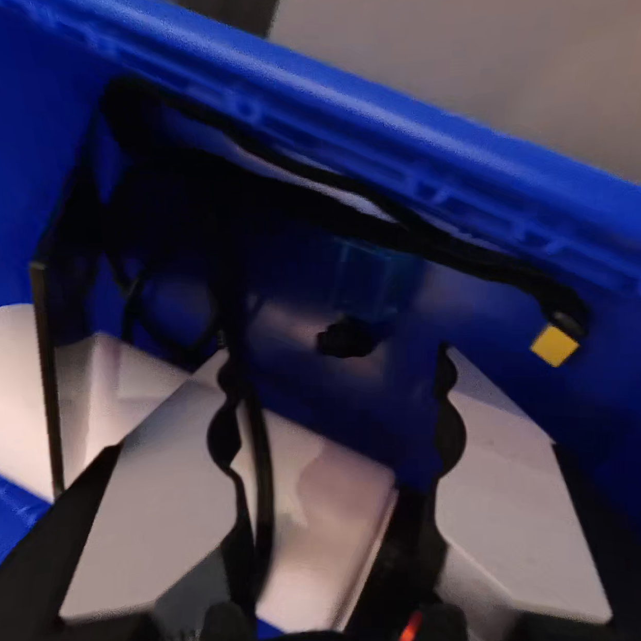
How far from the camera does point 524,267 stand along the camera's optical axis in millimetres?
137

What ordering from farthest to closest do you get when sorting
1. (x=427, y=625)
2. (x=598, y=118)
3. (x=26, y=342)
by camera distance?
(x=26, y=342) > (x=598, y=118) > (x=427, y=625)

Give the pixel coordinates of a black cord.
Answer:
(325, 195)

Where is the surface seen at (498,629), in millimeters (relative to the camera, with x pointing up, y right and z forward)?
(-48, 27, 55)

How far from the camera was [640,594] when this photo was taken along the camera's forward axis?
5.4cm

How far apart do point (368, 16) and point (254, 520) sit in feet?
0.578

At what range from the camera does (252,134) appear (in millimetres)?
175

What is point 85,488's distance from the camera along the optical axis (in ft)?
0.252

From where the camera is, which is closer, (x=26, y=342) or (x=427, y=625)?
(x=427, y=625)

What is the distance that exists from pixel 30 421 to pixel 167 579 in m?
0.121

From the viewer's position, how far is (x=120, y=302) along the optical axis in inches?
8.90

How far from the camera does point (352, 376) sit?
0.599 feet

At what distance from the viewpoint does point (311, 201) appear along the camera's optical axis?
0.565 feet

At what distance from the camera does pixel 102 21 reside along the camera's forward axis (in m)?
0.090

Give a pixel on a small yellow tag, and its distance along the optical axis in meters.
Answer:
(554, 345), 0.136 meters

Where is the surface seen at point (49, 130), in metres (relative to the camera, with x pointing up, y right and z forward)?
(0.075, -0.112, 0.196)

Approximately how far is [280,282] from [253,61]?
12.2 centimetres

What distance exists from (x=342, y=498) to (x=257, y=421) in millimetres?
40
